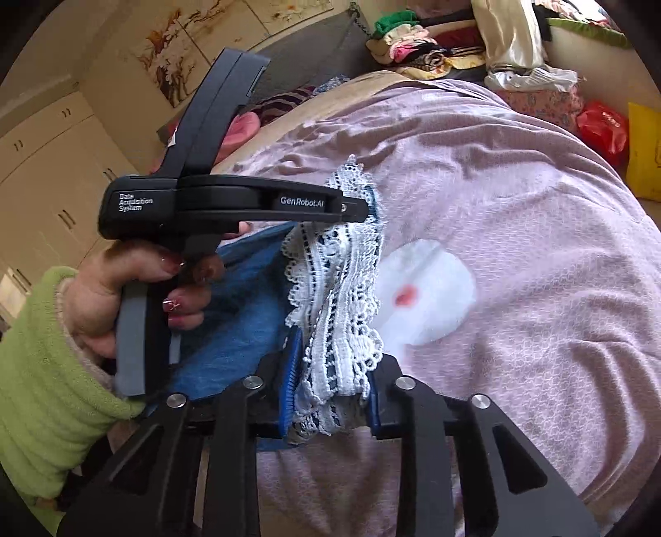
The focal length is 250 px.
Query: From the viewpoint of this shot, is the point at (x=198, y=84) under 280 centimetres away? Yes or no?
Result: yes
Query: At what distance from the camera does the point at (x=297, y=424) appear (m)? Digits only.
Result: 0.093
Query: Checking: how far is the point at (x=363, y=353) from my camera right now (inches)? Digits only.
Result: 3.5
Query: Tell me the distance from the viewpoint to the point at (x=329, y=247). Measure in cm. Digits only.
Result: 14.1
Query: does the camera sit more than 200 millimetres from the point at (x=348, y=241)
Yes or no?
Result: no
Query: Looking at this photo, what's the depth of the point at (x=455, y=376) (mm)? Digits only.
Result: 101
